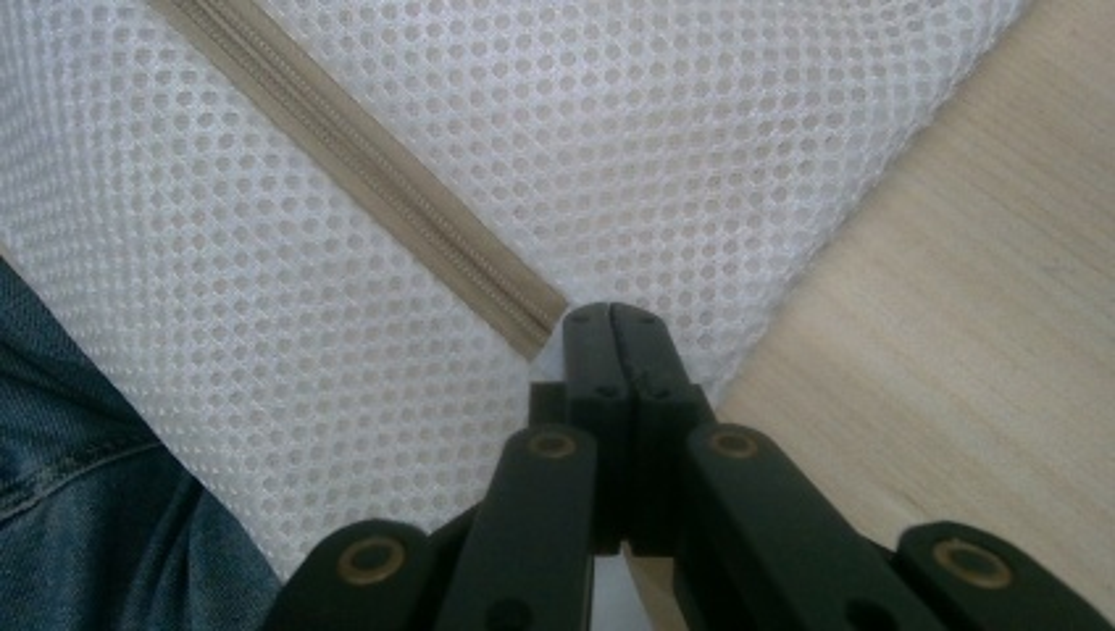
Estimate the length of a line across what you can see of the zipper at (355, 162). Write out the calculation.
True span: about 1.4 cm
Edges: (338, 181), (385, 131)
Span in the image = sqrt((385 - 338)^2 + (181 - 131)^2) = 69 px
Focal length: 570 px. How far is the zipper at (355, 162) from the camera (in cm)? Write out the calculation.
Depth = focal length * true span / span in the image = 570 * 1.4 / 69 = 11.6 cm
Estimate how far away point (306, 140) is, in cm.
11.7
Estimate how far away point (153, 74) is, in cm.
11.8
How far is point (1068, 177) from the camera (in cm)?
10.4
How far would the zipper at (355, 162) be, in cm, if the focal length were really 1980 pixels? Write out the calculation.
Depth = focal length * true span / span in the image = 1980 * 1.4 / 69 = 40.2 cm
